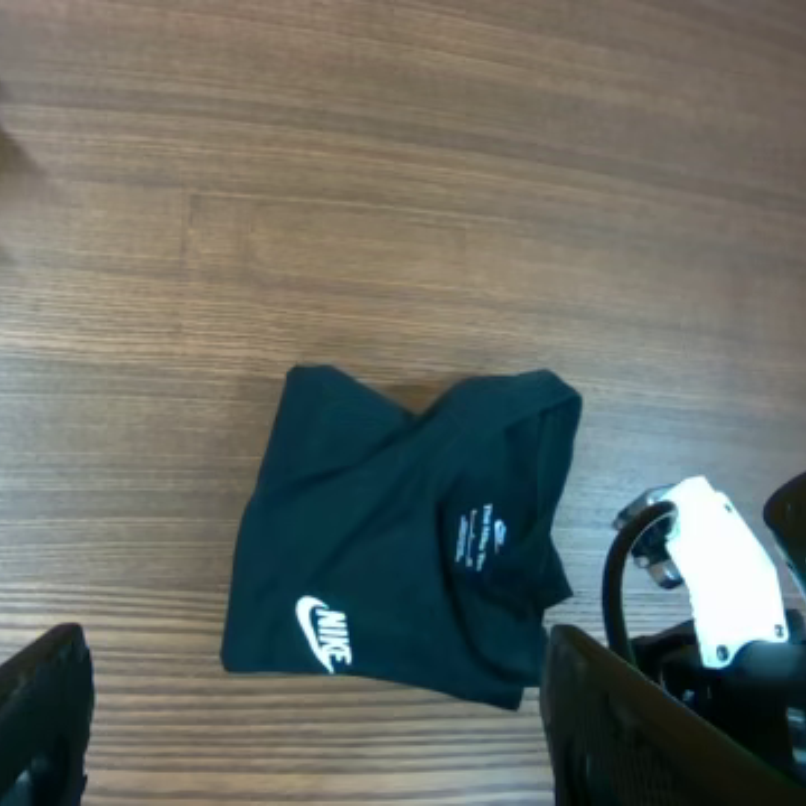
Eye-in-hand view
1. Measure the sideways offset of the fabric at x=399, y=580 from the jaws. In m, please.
Roughly 0.039 m to the right for the fabric at x=399, y=580.
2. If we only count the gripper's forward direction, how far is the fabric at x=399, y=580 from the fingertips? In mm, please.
That'd be 227 mm.
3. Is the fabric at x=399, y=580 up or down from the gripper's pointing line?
In gripper coordinates, the vertical direction toward the fabric at x=399, y=580 is down.
